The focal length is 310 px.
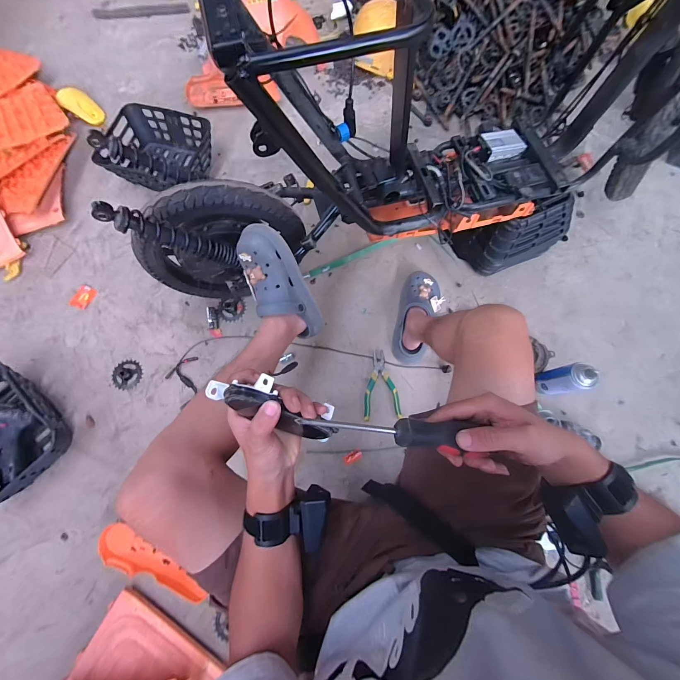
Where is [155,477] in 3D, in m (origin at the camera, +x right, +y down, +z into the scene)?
(-0.226, 0.168, 0.375)

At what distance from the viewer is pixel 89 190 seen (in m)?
1.111

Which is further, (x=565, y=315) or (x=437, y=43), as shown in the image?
(x=437, y=43)

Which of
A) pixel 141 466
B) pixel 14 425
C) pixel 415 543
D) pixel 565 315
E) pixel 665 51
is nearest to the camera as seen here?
pixel 141 466

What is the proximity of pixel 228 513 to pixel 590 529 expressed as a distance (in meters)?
0.412

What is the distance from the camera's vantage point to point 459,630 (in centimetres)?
24.1

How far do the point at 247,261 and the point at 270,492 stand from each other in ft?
1.428

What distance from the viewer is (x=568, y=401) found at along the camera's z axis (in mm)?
912

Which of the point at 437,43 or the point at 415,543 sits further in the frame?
the point at 437,43

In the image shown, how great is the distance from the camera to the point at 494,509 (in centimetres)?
41.8

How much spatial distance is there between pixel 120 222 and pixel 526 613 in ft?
2.301

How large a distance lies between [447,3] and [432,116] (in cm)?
42.7

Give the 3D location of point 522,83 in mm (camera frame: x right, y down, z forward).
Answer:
(722, -1015, 1215)

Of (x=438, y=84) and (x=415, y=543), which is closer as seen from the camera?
(x=415, y=543)

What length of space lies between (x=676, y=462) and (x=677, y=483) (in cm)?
5.7

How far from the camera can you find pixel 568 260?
1057 millimetres

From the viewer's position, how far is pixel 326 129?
2.144 ft

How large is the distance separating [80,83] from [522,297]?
1.990 m

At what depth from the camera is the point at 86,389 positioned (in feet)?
2.940

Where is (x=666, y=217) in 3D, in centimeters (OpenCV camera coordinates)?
(127.1, -47.8, 119.3)

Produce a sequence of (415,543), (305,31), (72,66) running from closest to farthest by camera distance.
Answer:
(415,543) < (305,31) < (72,66)

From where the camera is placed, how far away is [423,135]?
119.3 centimetres

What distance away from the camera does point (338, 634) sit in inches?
14.13
